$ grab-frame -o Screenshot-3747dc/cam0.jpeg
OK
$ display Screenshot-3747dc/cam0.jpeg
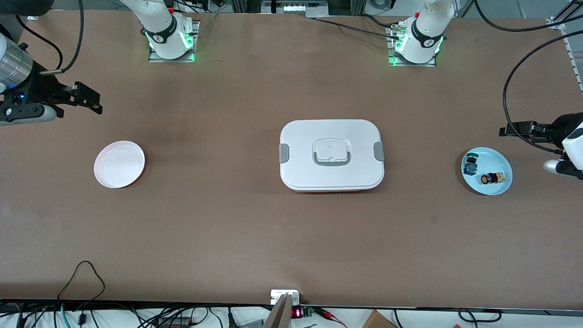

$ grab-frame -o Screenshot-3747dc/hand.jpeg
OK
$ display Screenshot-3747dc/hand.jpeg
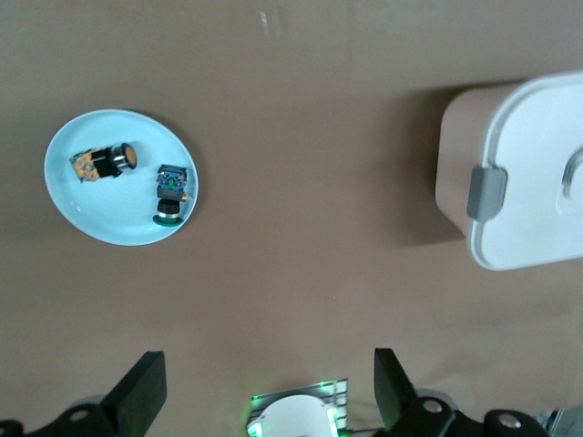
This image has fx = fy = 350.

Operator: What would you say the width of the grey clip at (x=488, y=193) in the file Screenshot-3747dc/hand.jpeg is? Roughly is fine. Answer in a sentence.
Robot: A gripper closing on the grey clip at (x=488, y=193) in the file Screenshot-3747dc/hand.jpeg needs an opening of about 0.04 m.
